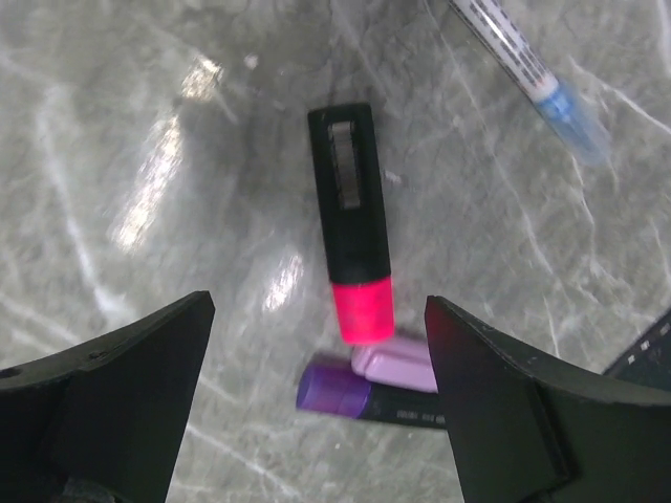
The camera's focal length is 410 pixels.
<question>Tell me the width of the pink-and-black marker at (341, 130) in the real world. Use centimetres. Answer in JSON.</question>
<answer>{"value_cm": 2.6}</answer>
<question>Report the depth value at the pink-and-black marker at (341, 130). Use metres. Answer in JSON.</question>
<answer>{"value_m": 0.152}</answer>
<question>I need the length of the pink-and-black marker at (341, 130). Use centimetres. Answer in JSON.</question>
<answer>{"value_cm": 10.4}</answer>
